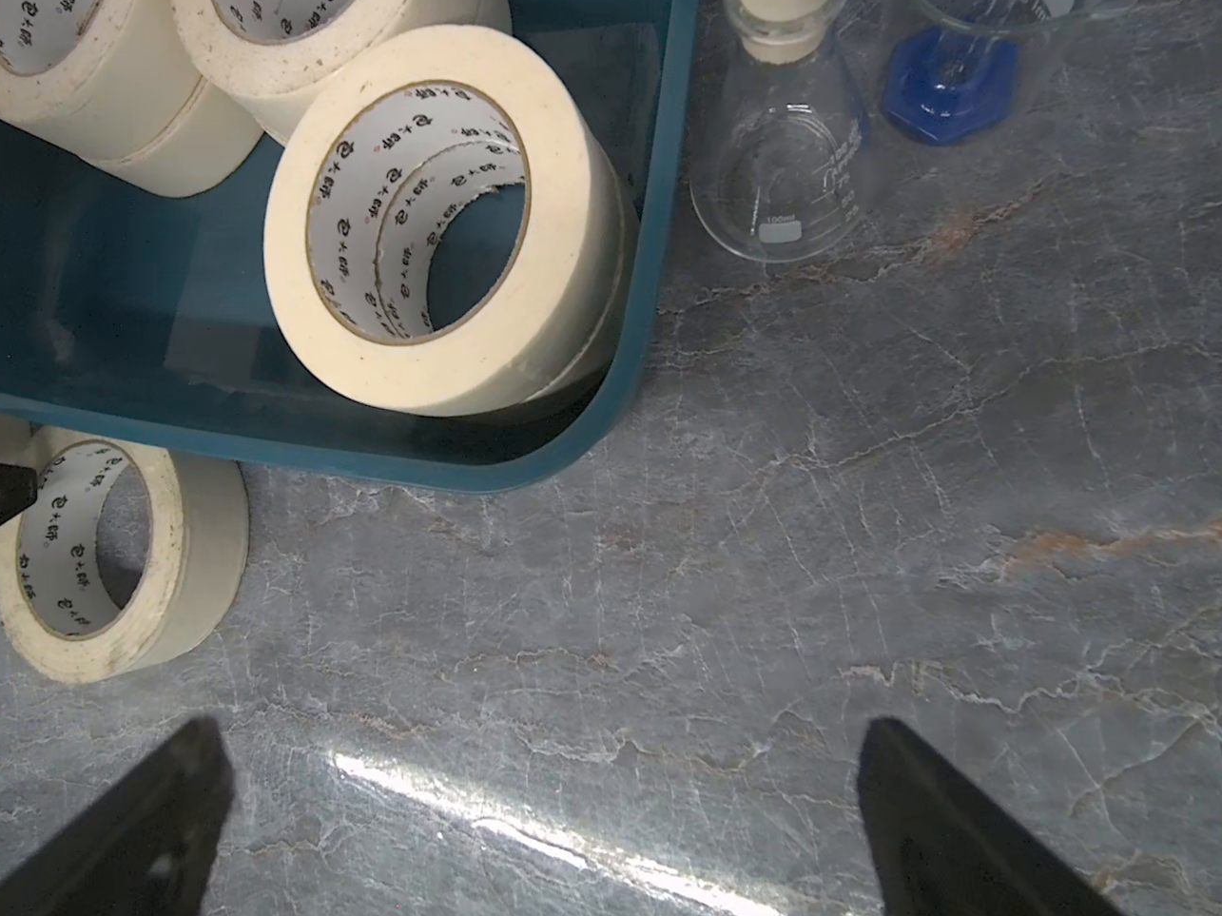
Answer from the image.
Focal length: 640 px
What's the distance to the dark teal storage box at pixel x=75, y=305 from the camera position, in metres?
That's 0.353 metres.
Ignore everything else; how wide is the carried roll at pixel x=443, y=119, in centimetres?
Around 11.8 centimetres across.
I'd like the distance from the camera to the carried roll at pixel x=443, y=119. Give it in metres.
It's roughly 0.226 metres from the lens.
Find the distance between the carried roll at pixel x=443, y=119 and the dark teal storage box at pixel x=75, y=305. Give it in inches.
10.2 inches or so.
